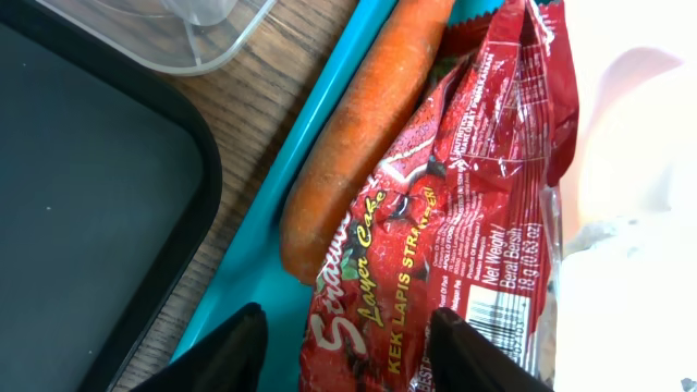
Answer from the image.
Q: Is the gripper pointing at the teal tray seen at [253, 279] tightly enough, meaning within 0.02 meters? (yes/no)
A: no
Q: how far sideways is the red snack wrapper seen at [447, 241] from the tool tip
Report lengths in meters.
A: right 0.031 meters
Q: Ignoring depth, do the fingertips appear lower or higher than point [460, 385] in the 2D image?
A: higher
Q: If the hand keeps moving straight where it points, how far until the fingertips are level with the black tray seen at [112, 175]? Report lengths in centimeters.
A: approximately 3.4 centimeters
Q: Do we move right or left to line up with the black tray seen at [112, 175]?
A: left
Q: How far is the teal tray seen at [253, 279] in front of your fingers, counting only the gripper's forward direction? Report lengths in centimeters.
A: approximately 2.9 centimeters
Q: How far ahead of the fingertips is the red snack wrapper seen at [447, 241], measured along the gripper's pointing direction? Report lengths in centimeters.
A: approximately 2.2 centimeters
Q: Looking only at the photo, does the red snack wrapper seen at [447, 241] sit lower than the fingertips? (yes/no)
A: no
